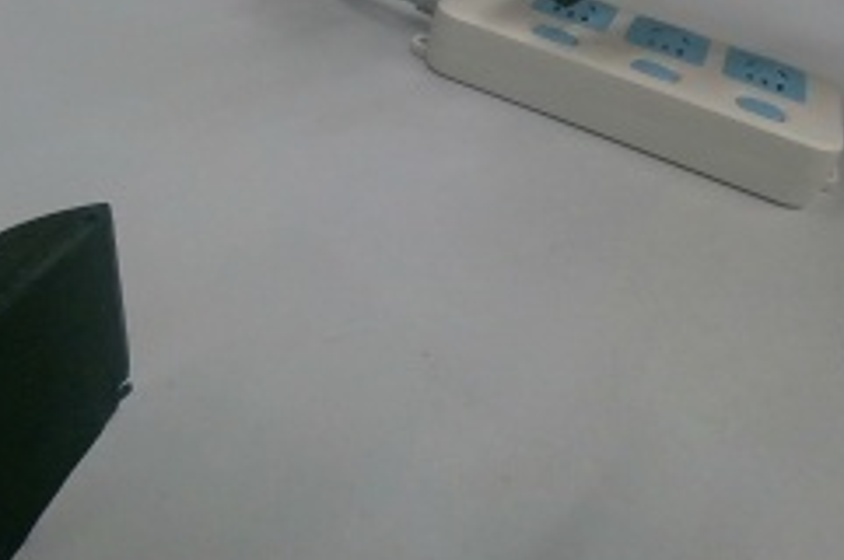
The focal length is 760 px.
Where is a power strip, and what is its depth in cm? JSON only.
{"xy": [663, 89], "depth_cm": 28.9}
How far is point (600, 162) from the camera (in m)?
0.294
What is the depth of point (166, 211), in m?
0.231
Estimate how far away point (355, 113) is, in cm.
29.2
